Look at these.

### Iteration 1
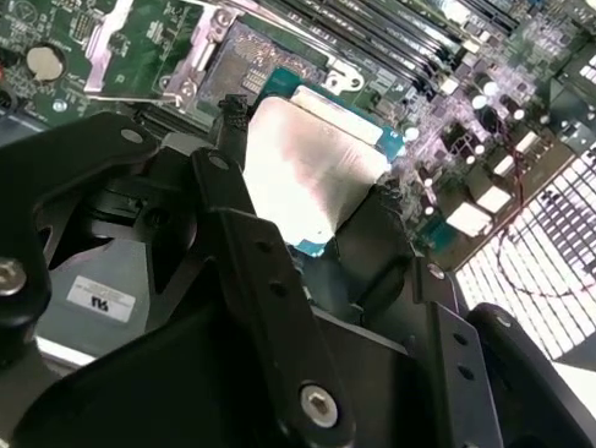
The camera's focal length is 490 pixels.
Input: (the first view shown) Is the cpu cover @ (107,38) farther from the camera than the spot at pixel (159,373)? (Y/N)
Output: Y.
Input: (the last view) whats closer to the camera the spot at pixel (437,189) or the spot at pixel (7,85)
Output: The closer one is the spot at pixel (7,85).

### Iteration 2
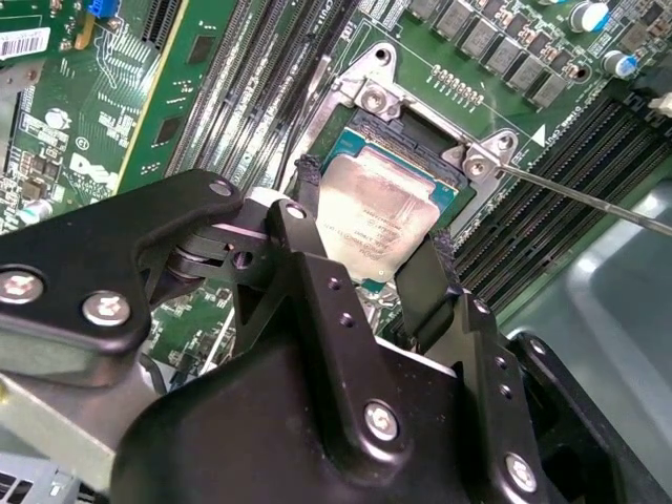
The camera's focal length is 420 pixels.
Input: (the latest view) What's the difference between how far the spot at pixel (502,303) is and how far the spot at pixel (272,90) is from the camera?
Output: It's 5cm farther away.

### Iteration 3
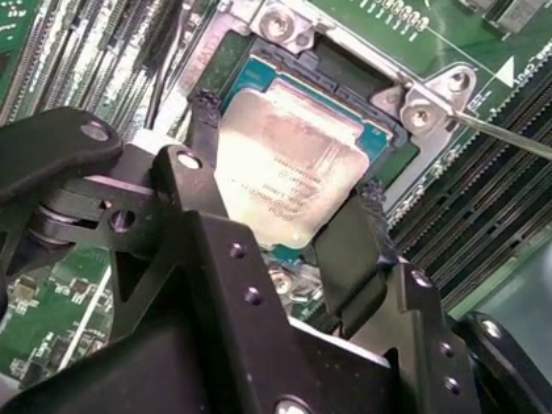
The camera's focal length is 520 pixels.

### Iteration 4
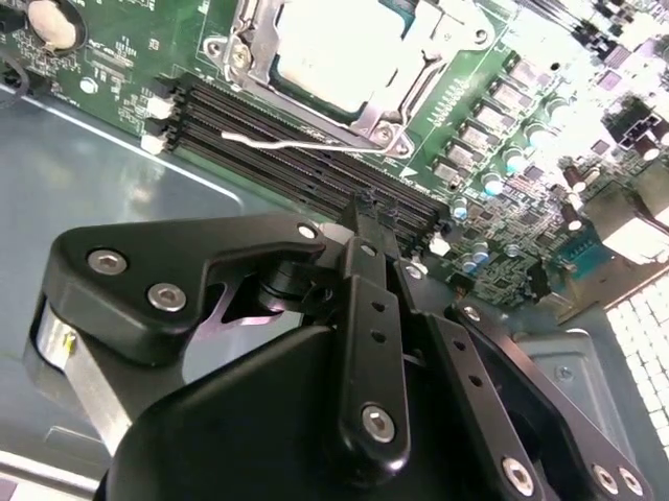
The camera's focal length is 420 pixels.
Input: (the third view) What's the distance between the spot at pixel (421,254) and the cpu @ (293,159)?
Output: The distance is about 6cm.

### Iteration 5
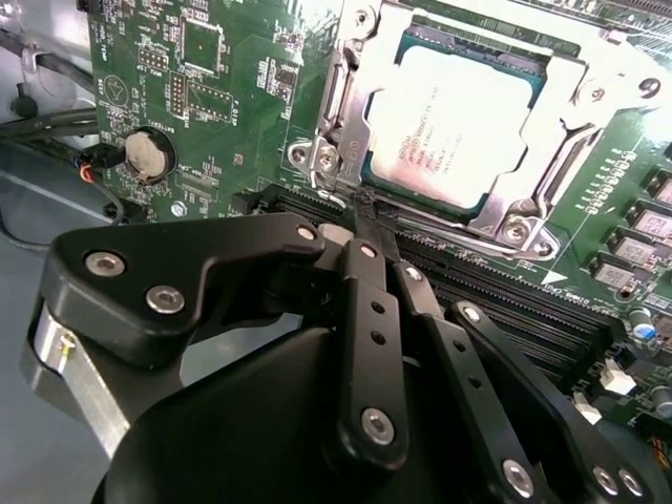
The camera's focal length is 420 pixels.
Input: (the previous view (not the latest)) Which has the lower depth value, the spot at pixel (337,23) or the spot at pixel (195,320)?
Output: That's the spot at pixel (195,320).
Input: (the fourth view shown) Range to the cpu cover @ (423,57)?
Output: Roughly 16cm.
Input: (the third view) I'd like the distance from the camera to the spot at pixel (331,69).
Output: Around 14cm.
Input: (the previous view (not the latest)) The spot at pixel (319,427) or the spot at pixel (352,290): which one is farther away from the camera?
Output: The more distant is the spot at pixel (352,290).
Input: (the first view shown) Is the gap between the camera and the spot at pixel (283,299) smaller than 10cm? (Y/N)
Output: Y.
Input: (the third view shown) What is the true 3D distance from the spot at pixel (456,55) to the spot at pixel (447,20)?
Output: I'd say 1cm.
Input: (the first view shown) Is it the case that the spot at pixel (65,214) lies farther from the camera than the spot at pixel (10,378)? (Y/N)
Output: Y.
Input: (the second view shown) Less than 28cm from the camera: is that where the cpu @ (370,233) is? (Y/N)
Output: Y.
